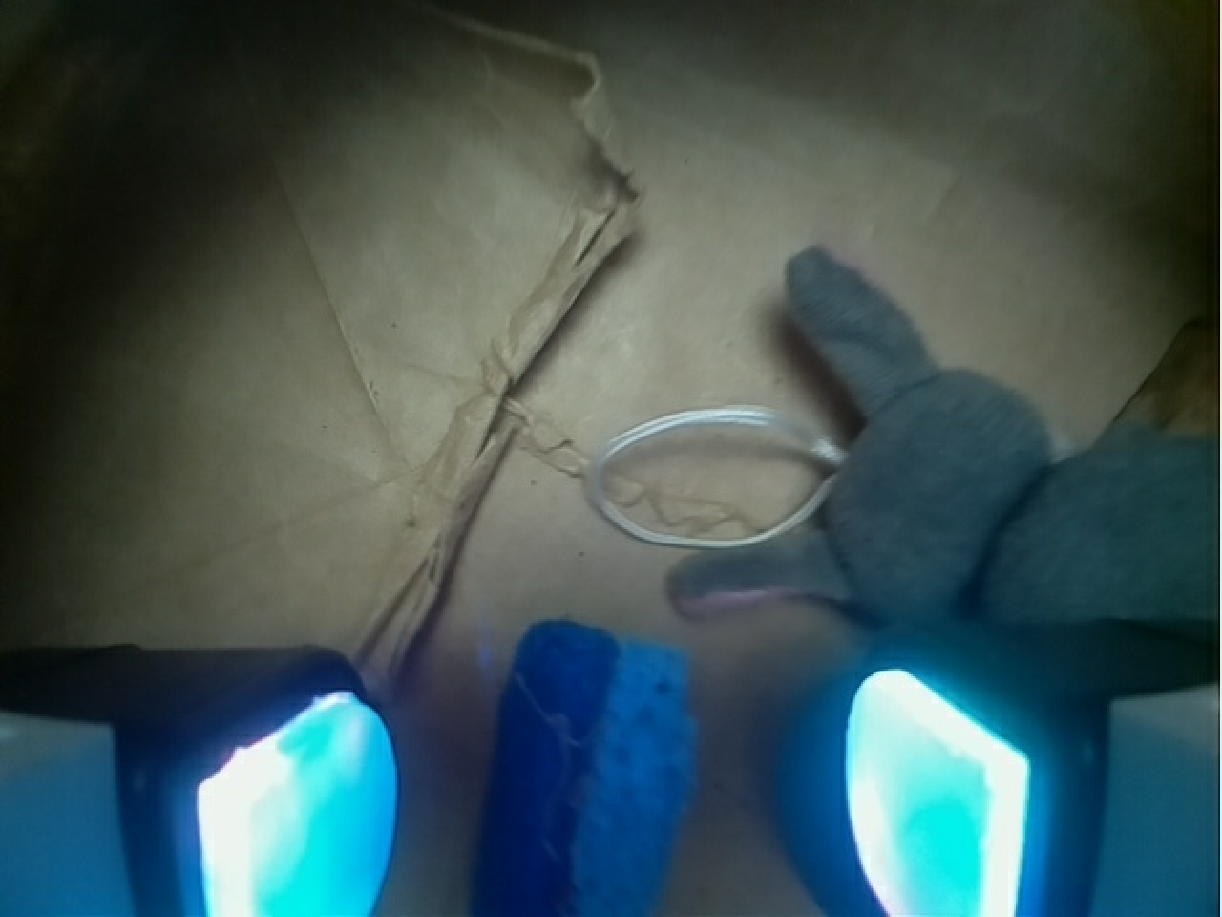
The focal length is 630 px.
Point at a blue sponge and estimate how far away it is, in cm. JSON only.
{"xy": [583, 765], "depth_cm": 8.0}
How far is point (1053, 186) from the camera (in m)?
0.098
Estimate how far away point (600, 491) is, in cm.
10.3
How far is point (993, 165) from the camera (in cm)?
9.9
